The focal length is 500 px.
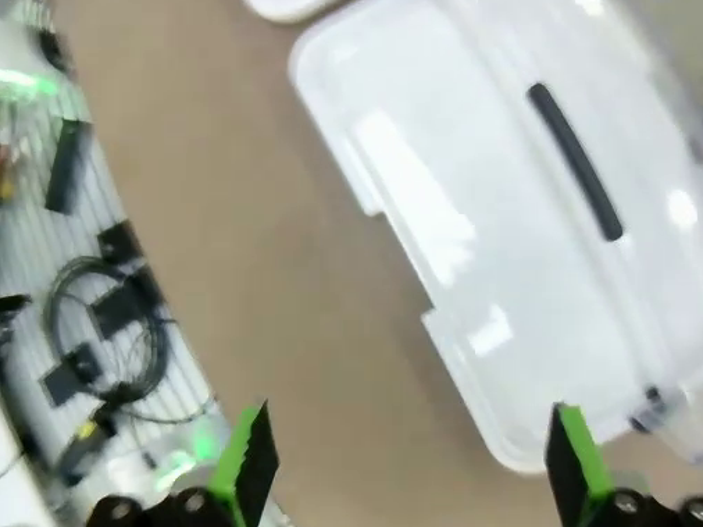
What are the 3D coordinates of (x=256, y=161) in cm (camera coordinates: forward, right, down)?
(49.4, -9.6, -10.2)

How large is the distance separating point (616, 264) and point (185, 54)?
1.612 ft

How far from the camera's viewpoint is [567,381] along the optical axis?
42.4cm

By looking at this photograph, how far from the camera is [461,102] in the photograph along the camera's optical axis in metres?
0.440

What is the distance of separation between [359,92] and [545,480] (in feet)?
1.372

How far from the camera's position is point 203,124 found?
0.506 m

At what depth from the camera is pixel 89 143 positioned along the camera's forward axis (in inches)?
28.20

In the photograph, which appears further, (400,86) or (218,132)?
(218,132)

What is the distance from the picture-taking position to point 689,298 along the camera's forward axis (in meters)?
0.392

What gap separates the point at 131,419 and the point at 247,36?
1.879ft

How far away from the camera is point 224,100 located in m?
0.498

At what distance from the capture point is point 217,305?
51.2cm

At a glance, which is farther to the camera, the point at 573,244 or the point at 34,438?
the point at 34,438

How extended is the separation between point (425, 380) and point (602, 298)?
0.598 feet

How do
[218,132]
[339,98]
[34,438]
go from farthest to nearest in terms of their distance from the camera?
[34,438]
[218,132]
[339,98]

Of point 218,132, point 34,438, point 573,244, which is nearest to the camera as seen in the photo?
point 573,244

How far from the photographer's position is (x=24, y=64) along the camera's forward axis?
26.64 inches

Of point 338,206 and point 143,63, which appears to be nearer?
point 338,206

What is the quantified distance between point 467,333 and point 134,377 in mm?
520

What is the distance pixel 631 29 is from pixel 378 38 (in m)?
0.244

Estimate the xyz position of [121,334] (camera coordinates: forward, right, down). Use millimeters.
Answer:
(704, -349, 104)

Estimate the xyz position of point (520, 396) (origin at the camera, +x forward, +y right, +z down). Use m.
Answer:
(0.434, 0.154, 0.122)

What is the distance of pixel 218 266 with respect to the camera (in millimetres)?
509
